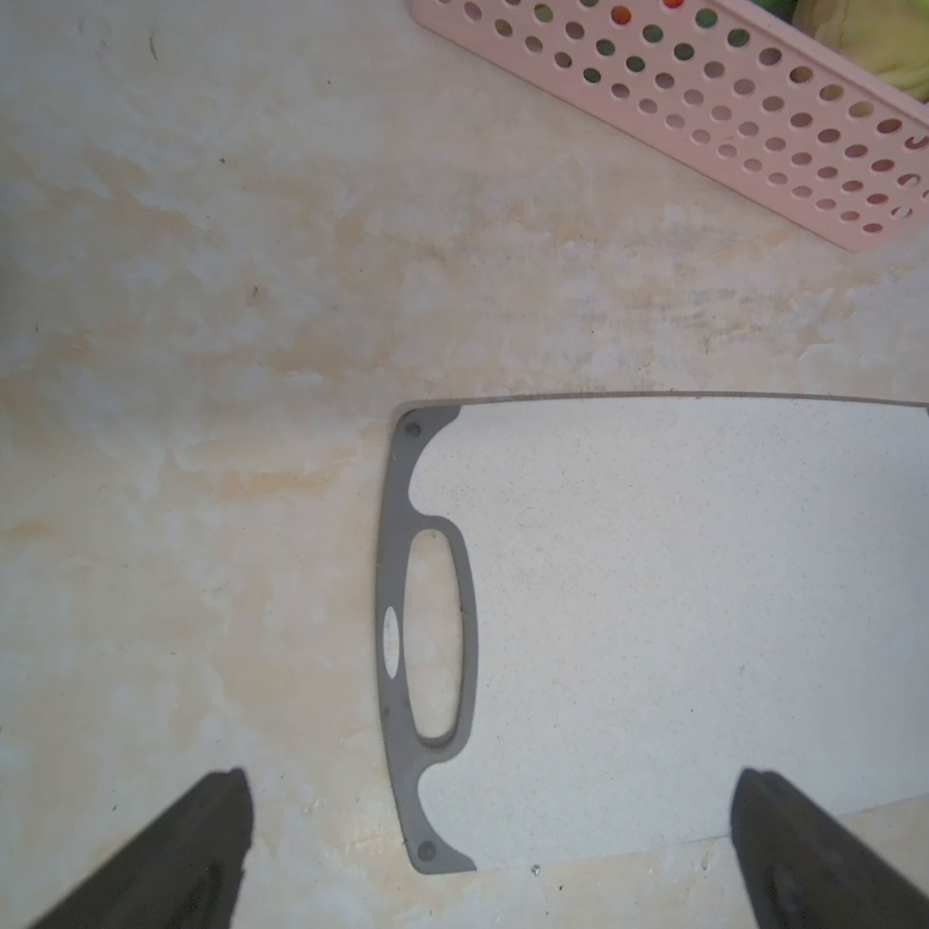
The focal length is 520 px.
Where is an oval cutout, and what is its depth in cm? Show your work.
Location: (430, 611)
Opposite edges: (404, 634), (461, 633)
Size in pixels = √((461 - 404)² + (634 - 633)²) = 57 px
Real size ≈ 2.6 cm
Distance = focal length · real size / size in pixels = 520 · 2.6 / 57 = 23.7 cm
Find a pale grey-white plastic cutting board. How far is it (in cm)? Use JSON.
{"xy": [724, 563], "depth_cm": 26.5}
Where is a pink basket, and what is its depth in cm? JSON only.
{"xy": [708, 79], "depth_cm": 21.6}
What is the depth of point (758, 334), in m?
0.276
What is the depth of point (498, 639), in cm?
24.0
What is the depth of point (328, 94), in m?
0.236
